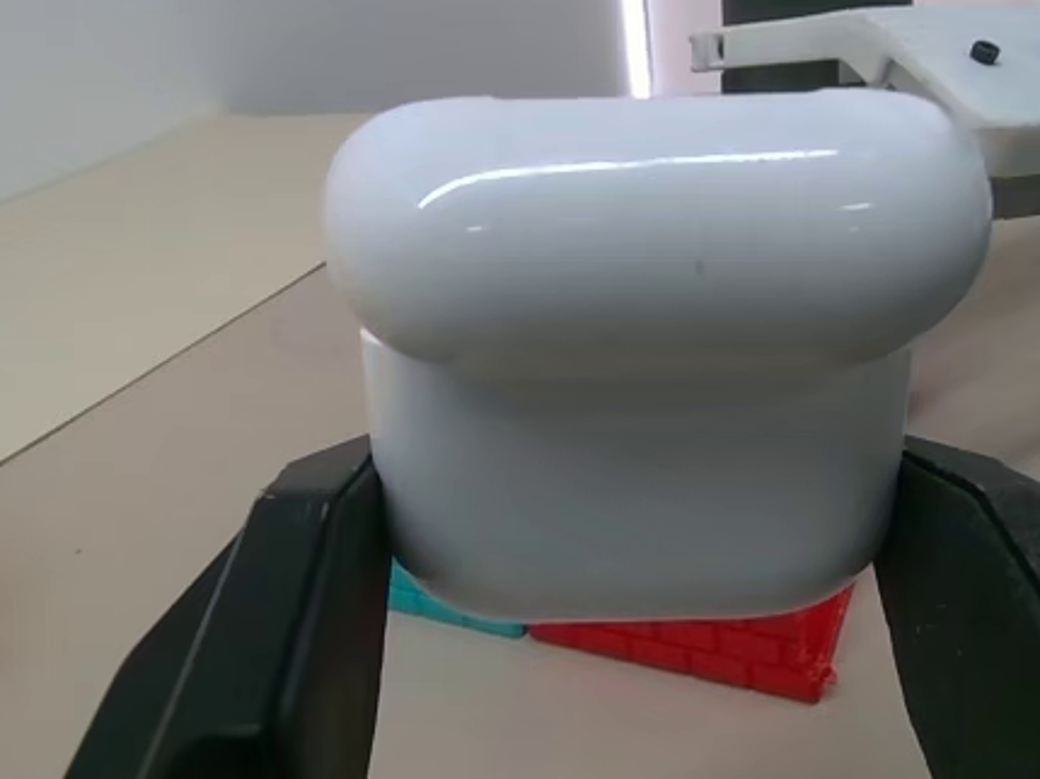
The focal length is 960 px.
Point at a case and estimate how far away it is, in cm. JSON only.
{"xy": [649, 349], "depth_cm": 7.3}
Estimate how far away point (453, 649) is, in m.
0.232
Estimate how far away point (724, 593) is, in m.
0.090
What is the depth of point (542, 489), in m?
0.086
